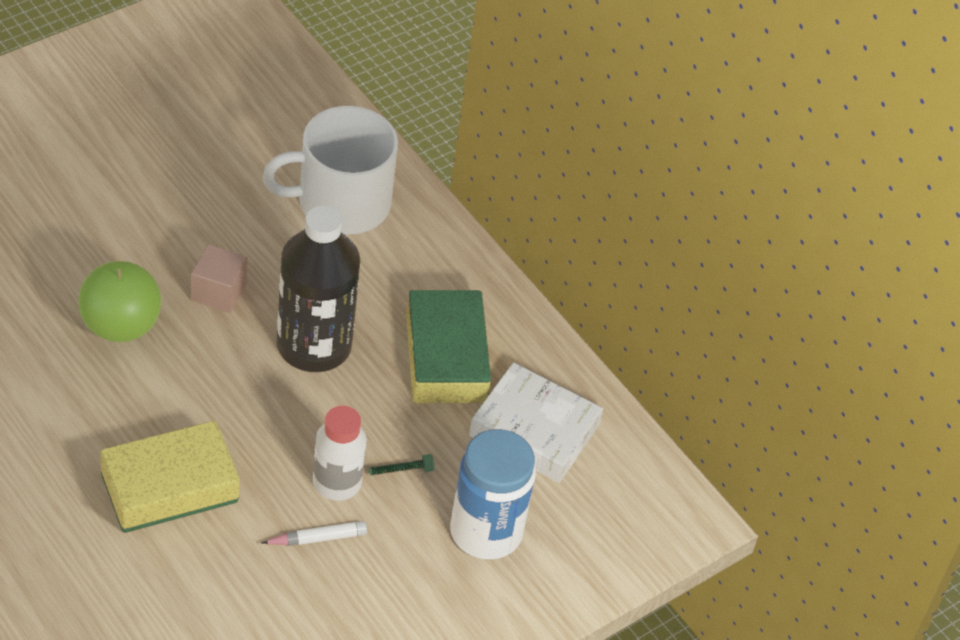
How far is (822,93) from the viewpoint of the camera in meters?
2.210

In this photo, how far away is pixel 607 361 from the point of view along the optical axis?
2.785 metres

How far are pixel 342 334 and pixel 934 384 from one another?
61.1 cm

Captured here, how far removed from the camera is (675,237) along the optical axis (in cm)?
253.9

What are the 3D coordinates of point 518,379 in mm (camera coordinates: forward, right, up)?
(2034, 34, -52)

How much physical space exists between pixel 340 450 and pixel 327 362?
0.477 ft

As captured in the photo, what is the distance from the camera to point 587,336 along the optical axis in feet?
9.189

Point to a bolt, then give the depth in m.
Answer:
(405,466), 1.983 m

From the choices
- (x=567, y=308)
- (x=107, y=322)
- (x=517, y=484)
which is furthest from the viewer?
(x=567, y=308)

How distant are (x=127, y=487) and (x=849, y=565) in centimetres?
93.2

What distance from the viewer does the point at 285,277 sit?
6.473ft

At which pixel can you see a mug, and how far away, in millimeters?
[348, 153], 2190 millimeters

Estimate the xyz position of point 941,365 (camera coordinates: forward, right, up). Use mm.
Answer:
(2232, 445, -44)

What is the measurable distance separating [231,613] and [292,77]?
61.5 centimetres

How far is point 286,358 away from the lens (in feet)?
6.724

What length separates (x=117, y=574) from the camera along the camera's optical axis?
1.898 m

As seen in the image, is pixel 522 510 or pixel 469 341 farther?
pixel 469 341

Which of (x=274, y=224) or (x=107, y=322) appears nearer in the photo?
(x=107, y=322)

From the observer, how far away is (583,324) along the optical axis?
2.797 metres
